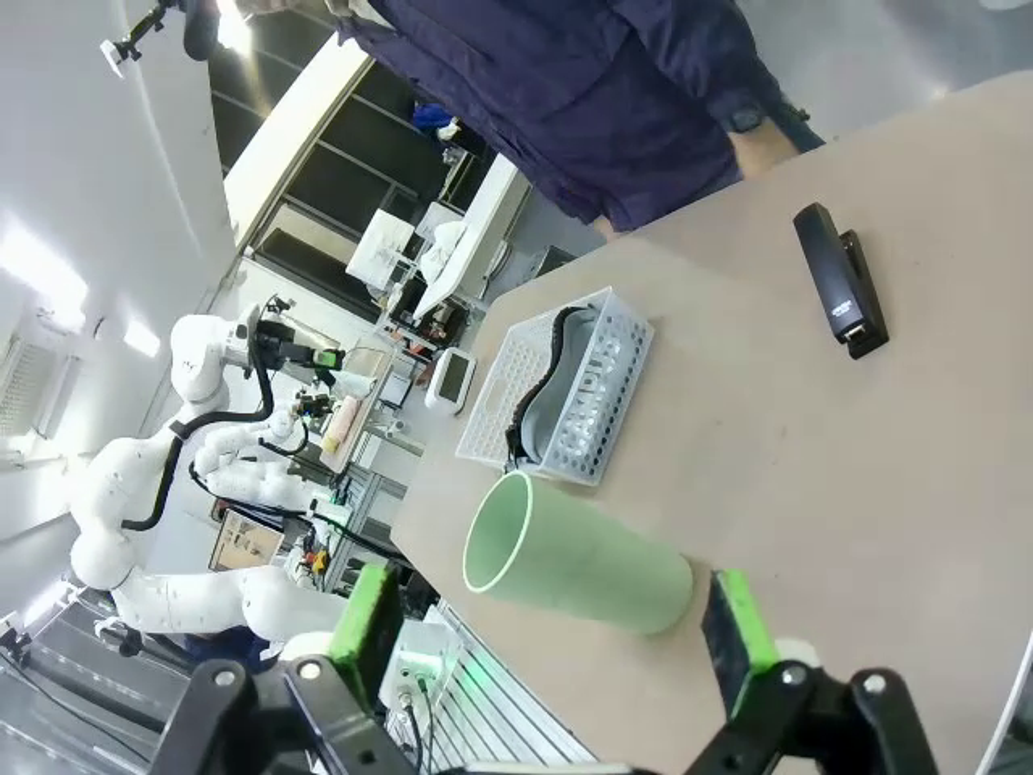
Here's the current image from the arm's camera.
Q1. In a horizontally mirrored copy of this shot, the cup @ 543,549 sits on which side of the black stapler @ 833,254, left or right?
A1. right

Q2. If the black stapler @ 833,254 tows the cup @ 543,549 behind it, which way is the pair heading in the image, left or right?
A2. right

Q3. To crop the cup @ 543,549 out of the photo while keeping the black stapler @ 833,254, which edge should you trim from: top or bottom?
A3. bottom

